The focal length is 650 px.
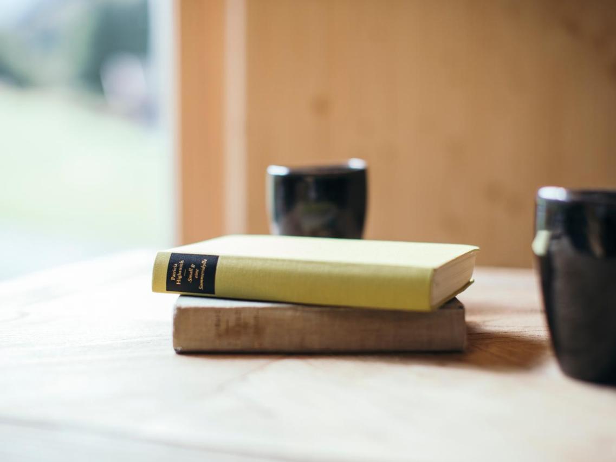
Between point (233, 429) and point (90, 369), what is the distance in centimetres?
17

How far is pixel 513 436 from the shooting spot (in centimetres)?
39

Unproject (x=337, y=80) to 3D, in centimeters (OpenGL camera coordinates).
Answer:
(8, 40, -172)

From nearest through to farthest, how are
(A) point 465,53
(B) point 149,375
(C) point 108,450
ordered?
(C) point 108,450, (B) point 149,375, (A) point 465,53

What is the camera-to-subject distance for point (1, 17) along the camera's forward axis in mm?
1801

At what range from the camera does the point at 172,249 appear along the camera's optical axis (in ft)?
1.96

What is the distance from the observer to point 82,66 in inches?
78.0

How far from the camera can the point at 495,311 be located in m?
0.70

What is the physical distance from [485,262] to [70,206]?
132 centimetres

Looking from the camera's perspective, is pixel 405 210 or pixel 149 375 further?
pixel 405 210

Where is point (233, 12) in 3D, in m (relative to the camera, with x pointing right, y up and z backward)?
(-0.20, 0.59, -1.76)

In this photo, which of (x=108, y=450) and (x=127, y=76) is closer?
(x=108, y=450)

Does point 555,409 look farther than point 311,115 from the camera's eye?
No

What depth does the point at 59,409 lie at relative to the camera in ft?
1.40

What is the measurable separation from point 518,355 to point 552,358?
0.03m

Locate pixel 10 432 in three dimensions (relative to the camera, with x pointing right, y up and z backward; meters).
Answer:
(-0.19, -0.13, -0.40)

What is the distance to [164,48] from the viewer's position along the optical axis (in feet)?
5.79

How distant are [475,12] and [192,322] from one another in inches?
53.2

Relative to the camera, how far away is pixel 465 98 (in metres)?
1.66

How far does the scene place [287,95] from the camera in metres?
1.75

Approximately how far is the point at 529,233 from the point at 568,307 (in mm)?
1288

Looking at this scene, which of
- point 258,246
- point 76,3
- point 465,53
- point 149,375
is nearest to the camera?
point 149,375

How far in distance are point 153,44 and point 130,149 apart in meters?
0.34
